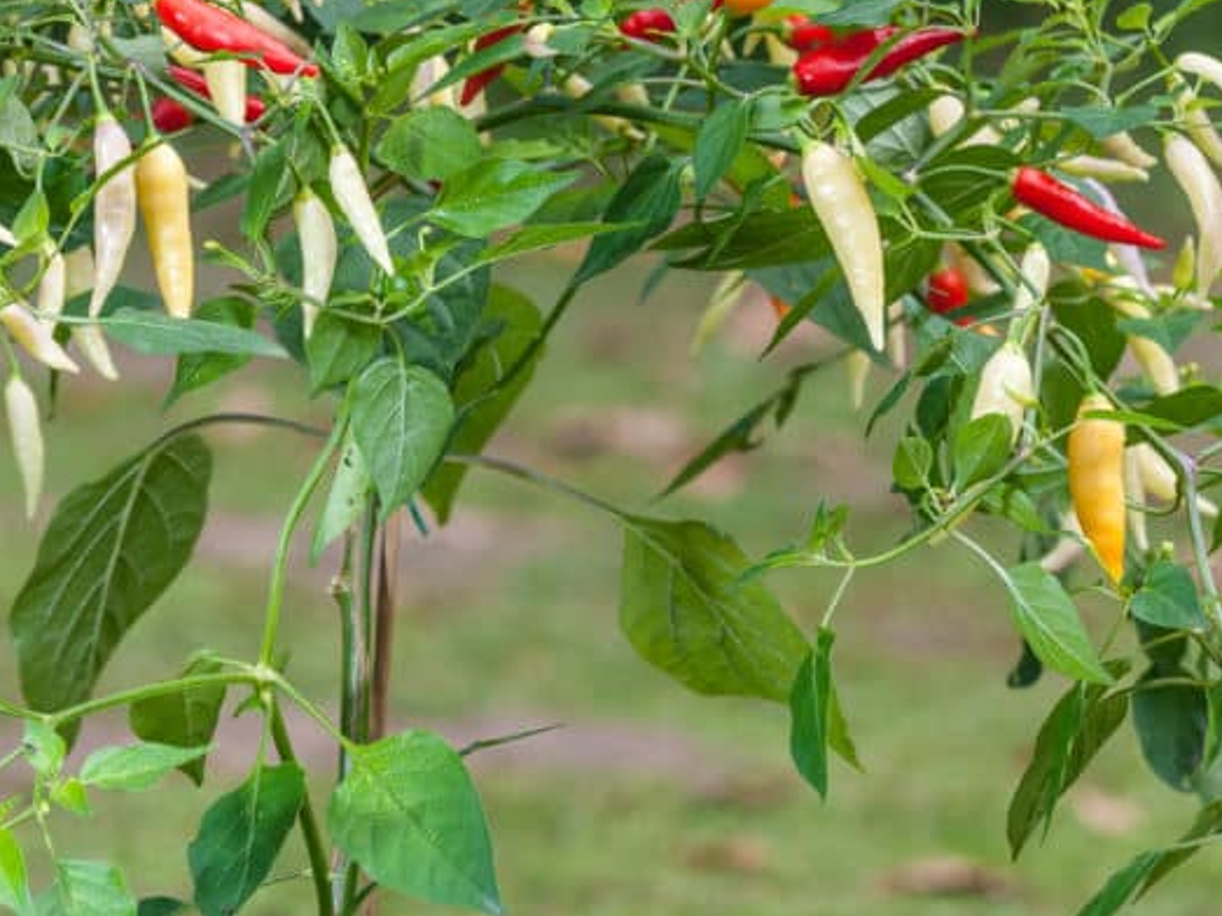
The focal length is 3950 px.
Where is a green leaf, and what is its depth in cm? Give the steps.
Location: (106, 566)
Edges: (24, 697), (195, 435)
Size in the image = √((195 − 24)² + (697 − 435)²) = 313 px
Real size ≈ 8.3 cm
Distance from the camera = focal length × real size ÷ size in the image = 3950 × 8.3 ÷ 313 = 104.7 cm
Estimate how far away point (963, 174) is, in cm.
91.1
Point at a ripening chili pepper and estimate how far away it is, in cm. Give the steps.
Location: (849, 230)
Edges: (821, 141), (882, 349)
Size in the image = √((882 − 821)² + (349 − 141)²) = 217 px
Real size ≈ 4.6 cm
Distance from the camera = focal length × real size ÷ size in the image = 3950 × 4.6 ÷ 217 = 83.7 cm
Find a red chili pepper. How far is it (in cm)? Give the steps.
Location: (858, 50)
Edges: (795, 78), (961, 31)
Size in the image = √((961 − 795)² + (78 − 31)²) = 173 px
Real size ≈ 4.0 cm
Distance from the camera = focal length × real size ÷ size in the image = 3950 × 4.0 ÷ 173 = 91.3 cm
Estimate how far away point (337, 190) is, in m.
0.845
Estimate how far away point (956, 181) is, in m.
0.916
